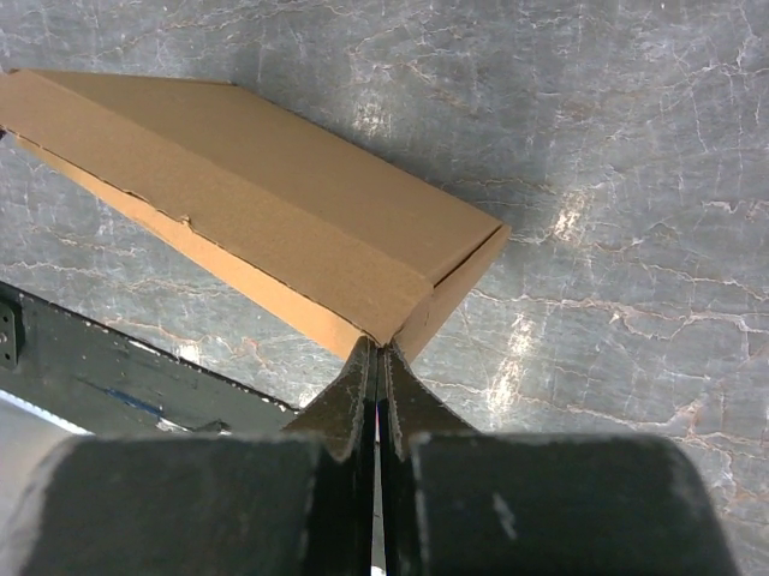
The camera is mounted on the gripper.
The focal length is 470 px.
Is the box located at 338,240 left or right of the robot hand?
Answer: Left!
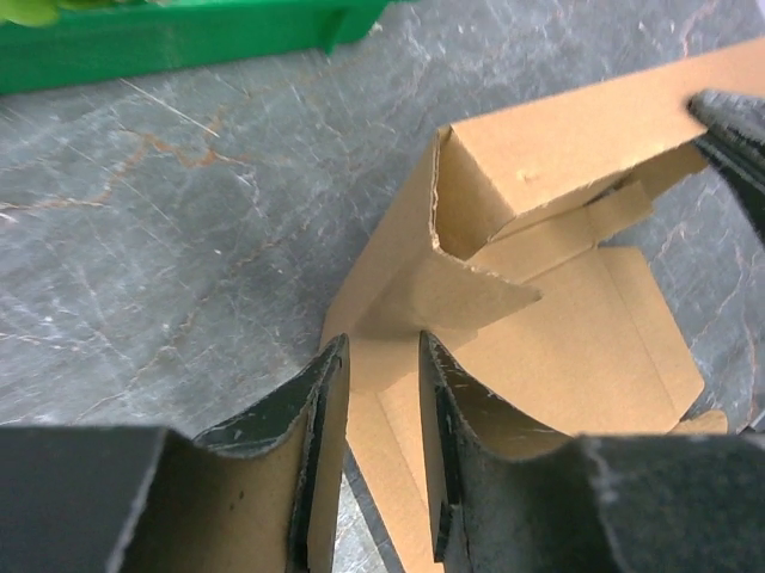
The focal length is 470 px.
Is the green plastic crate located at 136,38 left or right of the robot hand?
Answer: Left!
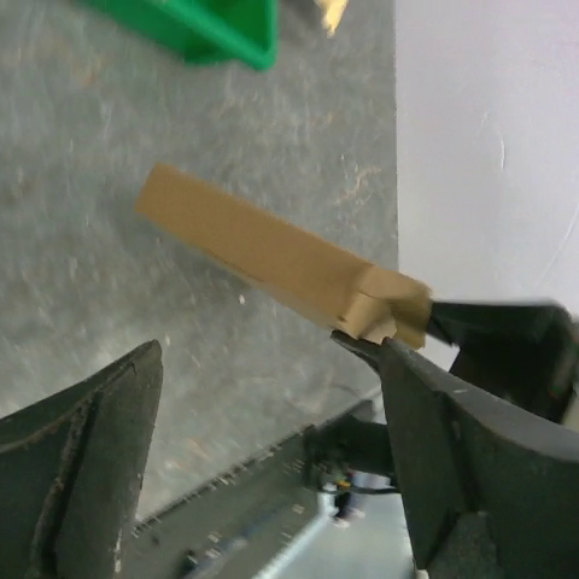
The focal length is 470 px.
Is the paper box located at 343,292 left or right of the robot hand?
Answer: Right!
